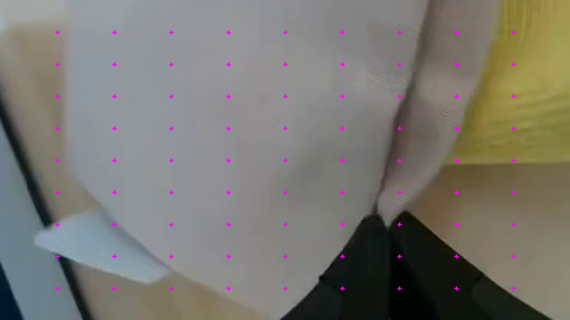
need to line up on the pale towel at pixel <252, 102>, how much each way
3.7 centimetres to the left, 2.2 centimetres up

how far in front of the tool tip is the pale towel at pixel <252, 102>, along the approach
3.7 centimetres

